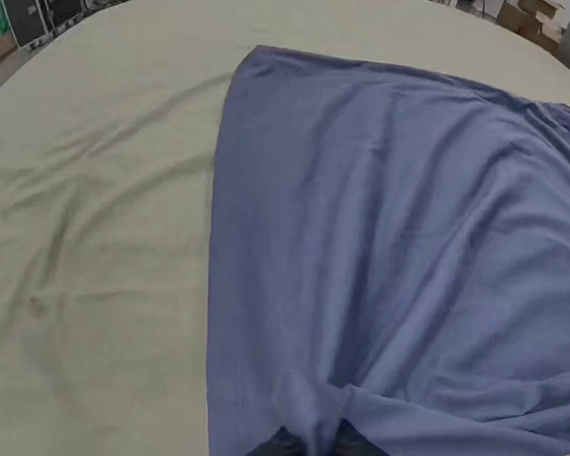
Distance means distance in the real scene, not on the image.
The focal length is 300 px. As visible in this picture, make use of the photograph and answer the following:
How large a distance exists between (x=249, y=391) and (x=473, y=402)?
14.3 centimetres

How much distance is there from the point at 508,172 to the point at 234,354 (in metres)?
0.311

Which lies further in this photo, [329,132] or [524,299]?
[329,132]

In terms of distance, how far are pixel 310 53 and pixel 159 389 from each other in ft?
1.409

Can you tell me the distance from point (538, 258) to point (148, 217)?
325 mm

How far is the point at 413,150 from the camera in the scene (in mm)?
267

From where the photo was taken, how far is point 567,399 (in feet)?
0.411

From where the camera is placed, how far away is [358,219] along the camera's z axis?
207 mm

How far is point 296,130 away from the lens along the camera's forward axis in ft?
0.912

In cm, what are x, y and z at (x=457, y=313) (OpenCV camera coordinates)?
(12.0, 5.6, 17.8)

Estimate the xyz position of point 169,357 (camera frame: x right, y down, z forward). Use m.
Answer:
(-0.075, 0.078, 0.167)

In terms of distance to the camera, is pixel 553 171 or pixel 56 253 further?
pixel 553 171

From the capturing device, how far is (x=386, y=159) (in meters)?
0.257

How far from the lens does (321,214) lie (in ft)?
0.701

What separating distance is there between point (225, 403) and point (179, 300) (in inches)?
2.91

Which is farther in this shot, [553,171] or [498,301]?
[553,171]

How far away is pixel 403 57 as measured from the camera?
0.417 m

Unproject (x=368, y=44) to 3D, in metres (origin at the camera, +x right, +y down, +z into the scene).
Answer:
(0.128, -0.319, 0.441)

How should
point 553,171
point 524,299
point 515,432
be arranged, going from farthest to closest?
point 553,171 → point 524,299 → point 515,432

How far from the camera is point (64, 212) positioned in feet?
0.767

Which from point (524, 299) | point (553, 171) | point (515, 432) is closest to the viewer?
point (515, 432)

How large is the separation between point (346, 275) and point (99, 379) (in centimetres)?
18.0

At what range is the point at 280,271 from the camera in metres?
0.190
